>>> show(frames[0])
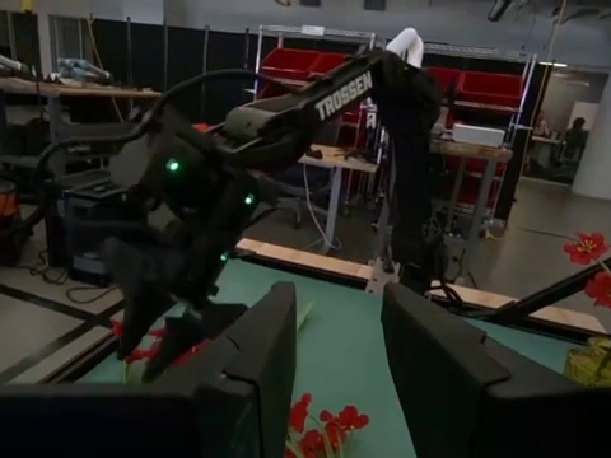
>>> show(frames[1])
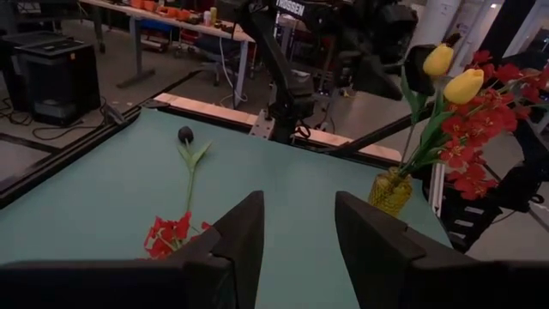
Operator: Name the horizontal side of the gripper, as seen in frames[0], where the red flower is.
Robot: Right.
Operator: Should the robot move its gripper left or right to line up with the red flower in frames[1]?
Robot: Left.
